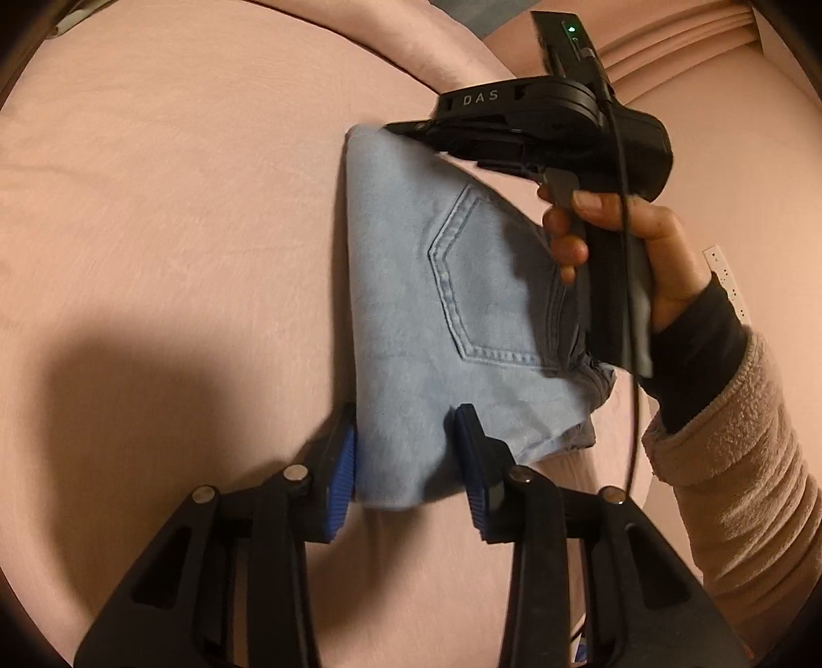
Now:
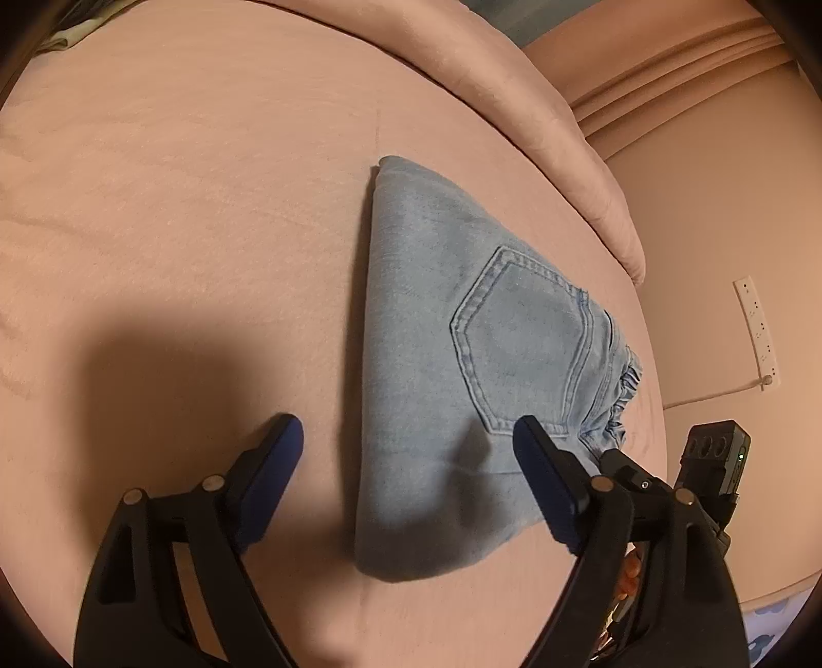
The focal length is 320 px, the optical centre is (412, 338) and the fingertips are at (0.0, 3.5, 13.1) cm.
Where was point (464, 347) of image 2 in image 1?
[443, 273]
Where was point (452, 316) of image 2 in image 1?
[430, 245]
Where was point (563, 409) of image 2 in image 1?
[550, 344]
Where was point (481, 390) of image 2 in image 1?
[459, 316]
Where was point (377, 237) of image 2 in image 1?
[353, 184]
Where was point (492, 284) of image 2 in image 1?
[466, 217]
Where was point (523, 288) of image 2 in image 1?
[495, 222]
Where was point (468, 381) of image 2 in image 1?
[445, 306]
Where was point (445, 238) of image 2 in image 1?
[414, 182]
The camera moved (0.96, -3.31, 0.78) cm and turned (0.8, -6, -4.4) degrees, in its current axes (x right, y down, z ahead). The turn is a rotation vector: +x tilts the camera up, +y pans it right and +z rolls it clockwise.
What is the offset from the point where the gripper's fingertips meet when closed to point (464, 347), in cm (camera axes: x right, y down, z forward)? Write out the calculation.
Same point in image 1: (443, 273)
Lens distortion: small
With the camera's turn undone = (443, 273) rotated by (-0.8, 6, 4.4) degrees = (482, 280)
Disparity in y = 280 - 347 = -67 px
Pixels from centre = 280 - 338 = -58 px
Depth = (focal length * move down - pixels from centre * move ahead) / disparity = (320 * (-3.31) - (-58) * 0.78) / (-67) = (-1059.2 - (-45.24)) / (-67) = -1013.96 / (-67) = 15.1 cm
Right of the camera = (x - centre x) * depth / focal length = (464 - 412) * 15.1 / 320 = 2.5 cm
Down from the camera = (y - centre y) * depth / focal length = (347 - 338) * 15.1 / 320 = 0.4 cm
From the fingertips = (right, down, depth) - fingertips = (2.5, 0.4, 15.1) - (0.0, 3.5, 13.1) = (2.5, -3.1, 2.0) cm
Would closing now pinch that exact spot? no
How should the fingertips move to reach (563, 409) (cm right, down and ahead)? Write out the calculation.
Same point in image 1: (550, 344)
Lens distortion: too large to triangulate
Depth by eye: about 17.7 cm
Right of the camera: about 9.3 cm
Down from the camera: about 4.4 cm
From the fingertips = (right, down, depth) - fingertips = (9.3, 4.4, 17.7) - (0.0, 3.5, 13.1) = (9.3, 0.9, 4.6) cm
Would closing now pinch that exact spot? no
